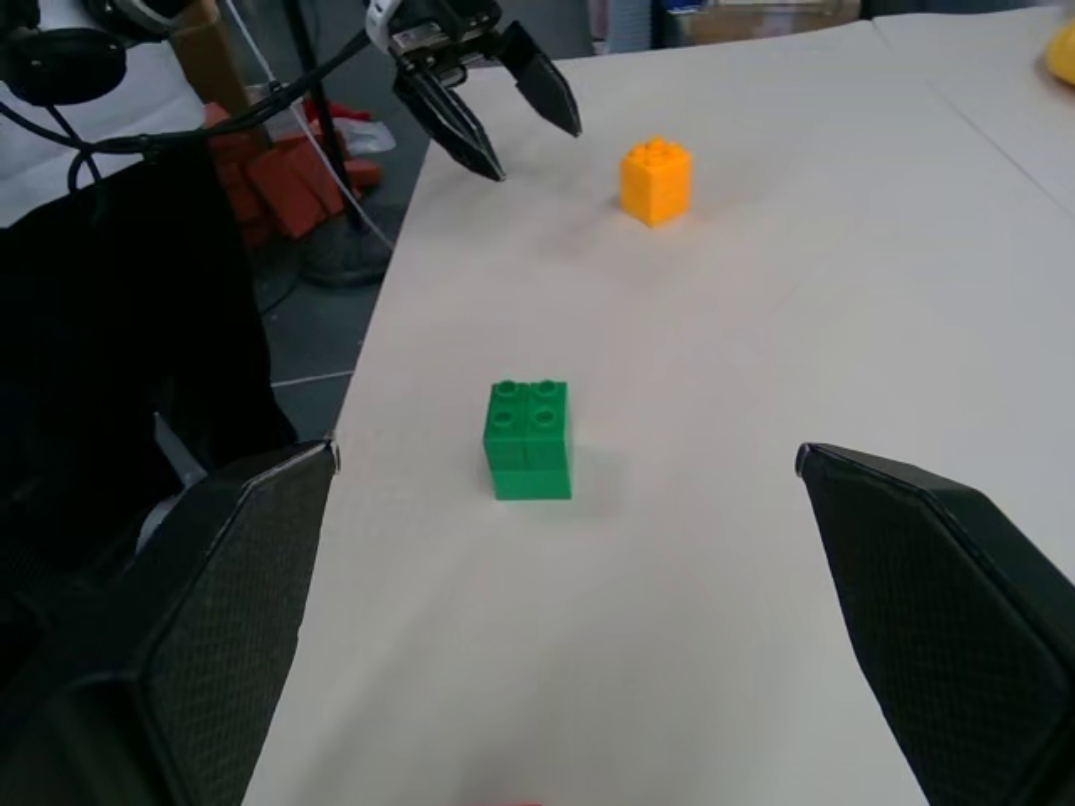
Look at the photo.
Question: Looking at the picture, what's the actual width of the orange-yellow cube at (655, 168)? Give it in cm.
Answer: 4.1 cm

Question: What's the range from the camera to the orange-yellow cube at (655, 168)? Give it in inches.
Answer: 14.9 in

